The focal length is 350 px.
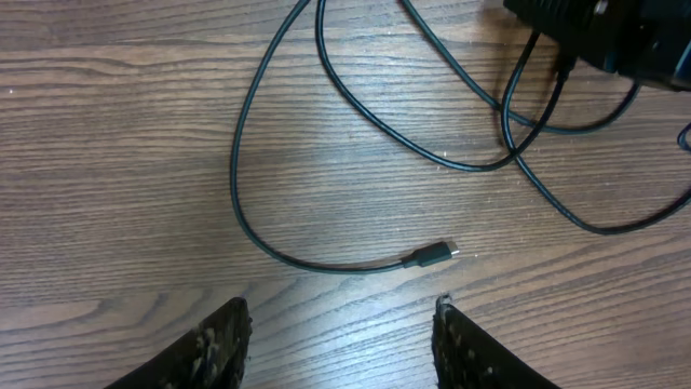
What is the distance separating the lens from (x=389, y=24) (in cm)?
22.4

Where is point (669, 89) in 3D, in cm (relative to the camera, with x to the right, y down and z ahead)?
(15.6, -5.1, 16.8)

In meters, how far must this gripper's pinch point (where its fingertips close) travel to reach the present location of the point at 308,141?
0.156

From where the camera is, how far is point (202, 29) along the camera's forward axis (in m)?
0.213

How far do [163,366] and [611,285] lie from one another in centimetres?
33.0

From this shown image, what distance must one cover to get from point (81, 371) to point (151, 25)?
0.240 meters

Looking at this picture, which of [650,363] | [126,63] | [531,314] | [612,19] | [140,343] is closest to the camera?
[612,19]

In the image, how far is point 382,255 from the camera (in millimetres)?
253

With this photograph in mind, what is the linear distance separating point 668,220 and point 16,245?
0.469 metres

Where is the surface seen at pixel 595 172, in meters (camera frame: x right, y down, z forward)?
(0.184, -0.017, 0.258)

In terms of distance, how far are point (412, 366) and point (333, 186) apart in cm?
15.7

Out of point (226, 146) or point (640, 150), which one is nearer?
point (226, 146)

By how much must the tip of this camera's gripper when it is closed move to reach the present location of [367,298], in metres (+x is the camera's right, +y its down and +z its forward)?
(0.016, 0.042, 0.163)

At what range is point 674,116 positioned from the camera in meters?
0.255

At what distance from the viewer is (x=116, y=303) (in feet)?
0.784

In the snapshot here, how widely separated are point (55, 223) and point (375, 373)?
0.811 ft

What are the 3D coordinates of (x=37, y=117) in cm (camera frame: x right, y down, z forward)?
(-19.0, -4.8, 21.3)

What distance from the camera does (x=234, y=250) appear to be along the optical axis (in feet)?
0.790

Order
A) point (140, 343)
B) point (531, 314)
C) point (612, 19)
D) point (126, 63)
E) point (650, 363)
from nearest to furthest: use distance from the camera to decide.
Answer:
1. point (612, 19)
2. point (126, 63)
3. point (140, 343)
4. point (531, 314)
5. point (650, 363)

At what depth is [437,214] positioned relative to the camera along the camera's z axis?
0.251 meters

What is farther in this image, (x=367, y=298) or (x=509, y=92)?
(x=367, y=298)

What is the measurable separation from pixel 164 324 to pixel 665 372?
1.350 ft

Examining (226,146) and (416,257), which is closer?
(226,146)

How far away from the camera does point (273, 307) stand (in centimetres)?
25.2

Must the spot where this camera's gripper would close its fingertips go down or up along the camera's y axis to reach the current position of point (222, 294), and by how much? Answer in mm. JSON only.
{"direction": "down", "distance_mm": 36}

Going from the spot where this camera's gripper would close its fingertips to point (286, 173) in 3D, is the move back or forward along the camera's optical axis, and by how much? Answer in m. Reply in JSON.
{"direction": "forward", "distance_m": 0.140}

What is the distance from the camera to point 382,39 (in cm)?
22.5
